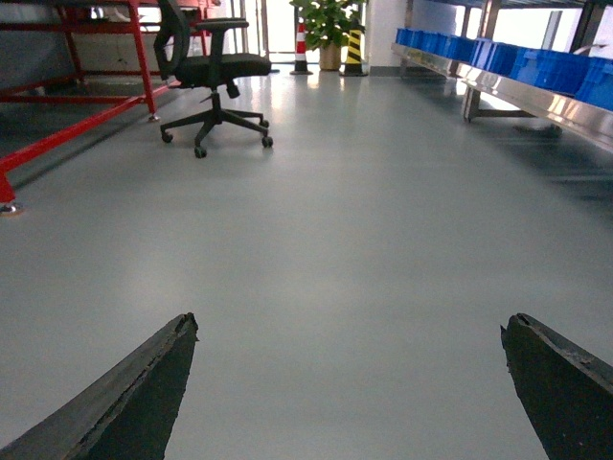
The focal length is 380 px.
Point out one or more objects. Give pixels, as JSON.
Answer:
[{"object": "potted plant", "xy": [326, 23]}]

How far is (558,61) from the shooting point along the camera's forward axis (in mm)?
1542

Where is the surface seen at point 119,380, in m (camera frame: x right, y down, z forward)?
(-0.038, 0.028, 0.075)

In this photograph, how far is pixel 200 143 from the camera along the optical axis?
2.165 metres

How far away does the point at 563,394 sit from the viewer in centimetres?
7.8

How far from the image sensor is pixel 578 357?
0.078 m

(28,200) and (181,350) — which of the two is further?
(28,200)

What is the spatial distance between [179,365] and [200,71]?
6.615 ft

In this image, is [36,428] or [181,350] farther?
[181,350]

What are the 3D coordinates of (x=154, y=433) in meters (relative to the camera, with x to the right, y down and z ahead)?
(-0.034, 0.042, 0.082)

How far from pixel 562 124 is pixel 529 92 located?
0.295 metres

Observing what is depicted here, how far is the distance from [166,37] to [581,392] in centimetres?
216.9

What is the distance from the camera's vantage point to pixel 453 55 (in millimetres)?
2515

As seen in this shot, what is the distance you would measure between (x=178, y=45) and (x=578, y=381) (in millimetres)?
2080

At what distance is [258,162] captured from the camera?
1.904 meters

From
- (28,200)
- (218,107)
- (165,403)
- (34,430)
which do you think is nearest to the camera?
(34,430)

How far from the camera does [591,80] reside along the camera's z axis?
1.388 metres

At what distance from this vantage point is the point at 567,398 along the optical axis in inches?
3.02
